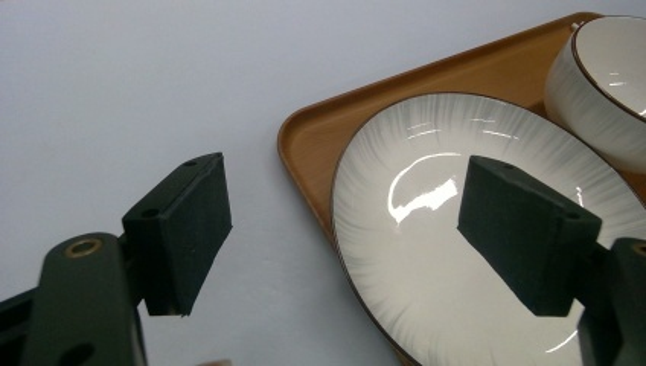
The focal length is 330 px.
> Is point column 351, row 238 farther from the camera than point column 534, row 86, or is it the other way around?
It would be point column 534, row 86.
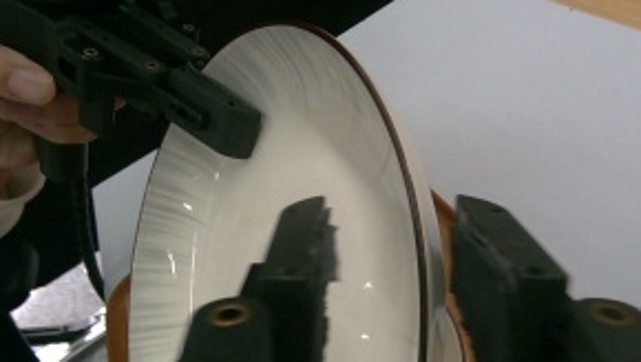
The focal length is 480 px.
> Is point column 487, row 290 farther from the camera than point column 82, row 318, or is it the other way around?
It would be point column 82, row 318.
